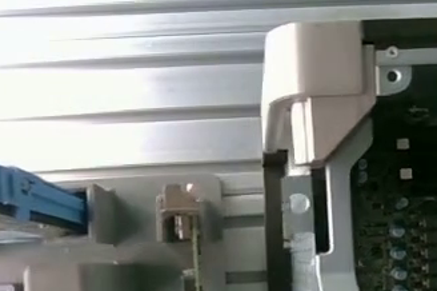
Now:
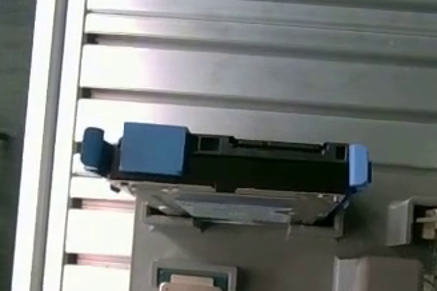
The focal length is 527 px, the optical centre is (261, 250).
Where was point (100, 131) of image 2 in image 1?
out of view
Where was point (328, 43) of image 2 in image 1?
[88, 53]
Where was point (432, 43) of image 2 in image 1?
[190, 41]
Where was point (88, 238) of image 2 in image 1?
out of view
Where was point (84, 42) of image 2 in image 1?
out of view
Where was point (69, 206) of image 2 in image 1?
out of view
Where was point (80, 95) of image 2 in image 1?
out of view
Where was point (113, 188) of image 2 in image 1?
out of view
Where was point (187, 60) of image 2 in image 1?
out of view
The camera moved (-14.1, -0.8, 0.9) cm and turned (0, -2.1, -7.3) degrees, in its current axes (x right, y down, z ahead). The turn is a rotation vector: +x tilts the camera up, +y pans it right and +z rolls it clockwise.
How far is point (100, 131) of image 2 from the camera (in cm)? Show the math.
Match in image 1: out of view, so can't triangulate
Estimated depth ~ 21.1 cm
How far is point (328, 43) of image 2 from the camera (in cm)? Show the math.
Match in image 1: (88, 53)
Lens distortion: small
Corrected for the turn = (88, 53) rotated by (0, 2.1, 7.3) degrees = (135, 36)
Disparity in x = 135 - 328 = -193 px
Pixels from centre = 135 - 261 = -126 px
Depth = (focal length * move right - pixels from centre * move ahead) / disparity = (527 * (-14.1) - (-126) * 0.9) / (-193) = (-7430.7 - (-113.4)) / (-193) = -7317.3 / (-193) = 37.9 cm
